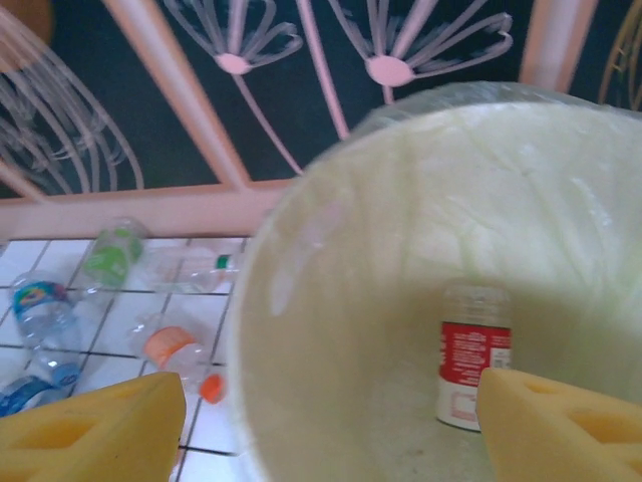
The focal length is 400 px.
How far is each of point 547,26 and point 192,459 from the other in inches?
21.97

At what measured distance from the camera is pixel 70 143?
503 mm

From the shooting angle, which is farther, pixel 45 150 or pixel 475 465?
pixel 45 150

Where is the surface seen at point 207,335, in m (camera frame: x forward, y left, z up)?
(0.542, 0.156, -0.124)

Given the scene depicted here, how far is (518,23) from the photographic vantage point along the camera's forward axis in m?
0.32

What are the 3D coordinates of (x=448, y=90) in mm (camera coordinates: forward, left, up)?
(249, -81, 97)

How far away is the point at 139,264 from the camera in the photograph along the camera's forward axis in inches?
25.13

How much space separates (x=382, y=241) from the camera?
0.32 meters

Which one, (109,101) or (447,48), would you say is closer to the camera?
(447,48)

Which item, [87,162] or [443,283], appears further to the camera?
[87,162]

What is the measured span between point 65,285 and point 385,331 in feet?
1.80

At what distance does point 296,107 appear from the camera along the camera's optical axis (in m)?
0.41

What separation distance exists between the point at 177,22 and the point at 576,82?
0.36 meters

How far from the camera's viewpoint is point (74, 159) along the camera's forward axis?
1.736 ft

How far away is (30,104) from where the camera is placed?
1.492ft

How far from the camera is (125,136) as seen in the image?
0.48 meters

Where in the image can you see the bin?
(331, 331)

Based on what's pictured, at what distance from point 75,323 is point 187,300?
16.2cm
